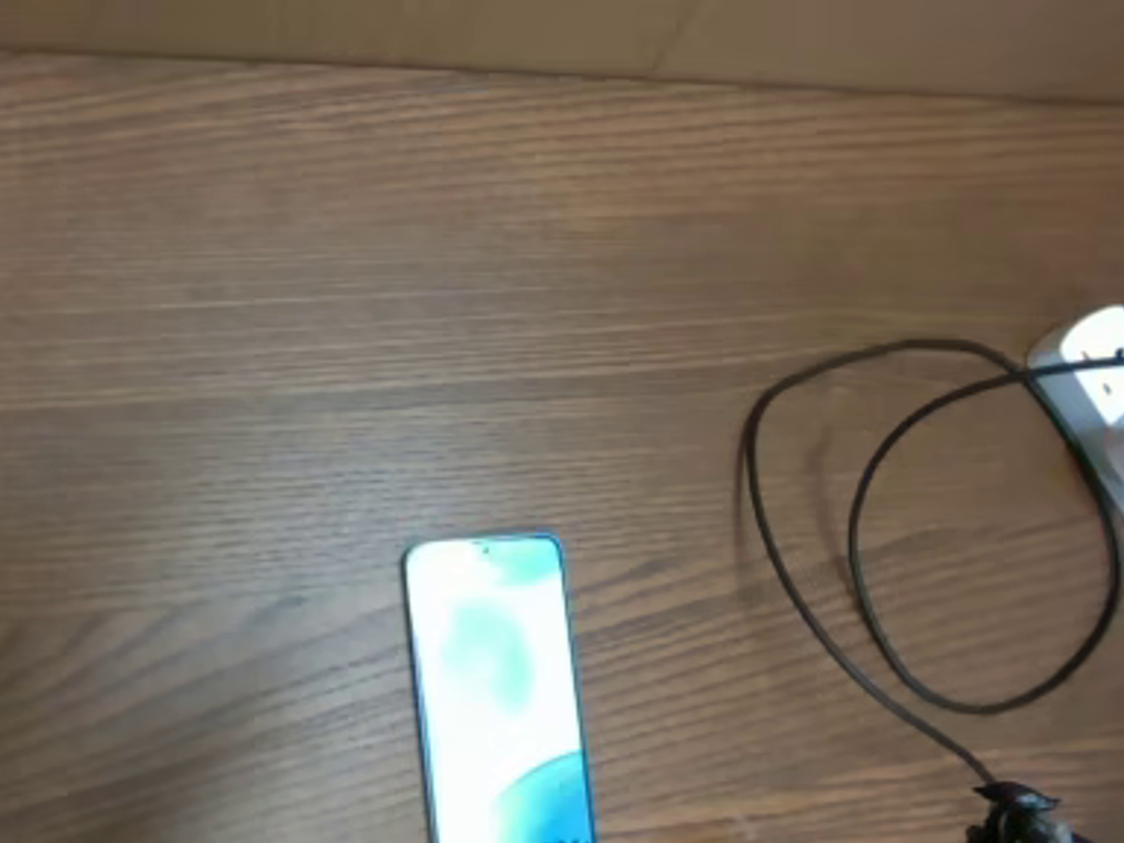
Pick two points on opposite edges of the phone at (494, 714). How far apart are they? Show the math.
Real size ≈ 7.5 cm
Edge pixels: (418, 723), (578, 706)
Size in pixels = √((578 - 418)² + (723 - 706)²) = 161 px
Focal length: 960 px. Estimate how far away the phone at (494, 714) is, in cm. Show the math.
Depth = focal length × real size / size in pixels = 960 × 7.5 / 161 = 44.7 cm
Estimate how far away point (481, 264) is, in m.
0.468
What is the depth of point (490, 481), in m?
0.454
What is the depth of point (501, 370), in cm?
46.3
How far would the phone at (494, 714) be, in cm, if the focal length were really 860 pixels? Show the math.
Depth = focal length × real size / size in pixels = 860 × 7.5 / 161 = 40.1 cm
